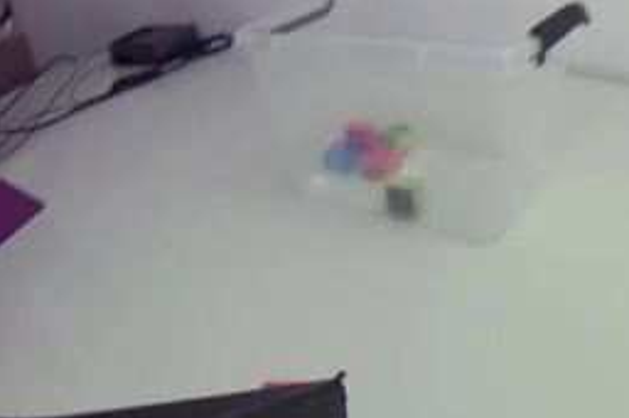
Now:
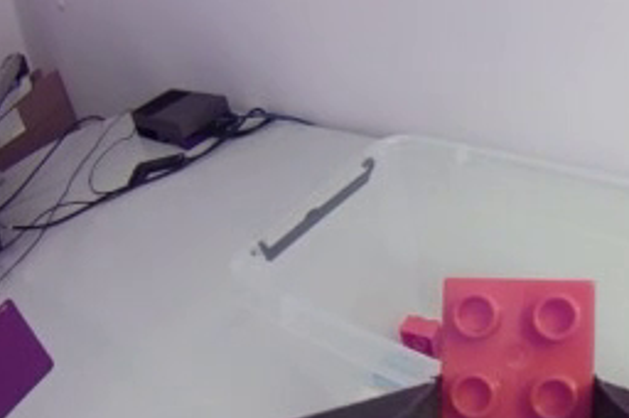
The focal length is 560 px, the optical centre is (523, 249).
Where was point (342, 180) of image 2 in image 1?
[312, 6]
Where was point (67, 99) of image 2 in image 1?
[31, 60]
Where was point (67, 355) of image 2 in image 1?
[56, 199]
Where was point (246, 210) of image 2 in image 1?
[216, 95]
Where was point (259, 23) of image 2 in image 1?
out of view
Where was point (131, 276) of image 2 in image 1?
[115, 145]
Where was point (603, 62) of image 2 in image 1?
out of view
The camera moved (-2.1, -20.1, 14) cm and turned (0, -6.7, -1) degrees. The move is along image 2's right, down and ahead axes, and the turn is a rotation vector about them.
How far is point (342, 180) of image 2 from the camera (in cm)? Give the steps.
In image 1: (312, 6)
Lens distortion: too large to triangulate
Depth by eye ≈ 39.4 cm
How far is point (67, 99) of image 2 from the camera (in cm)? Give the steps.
In image 1: (31, 60)
Lens distortion: too large to triangulate
Depth by eye ≈ 151.4 cm
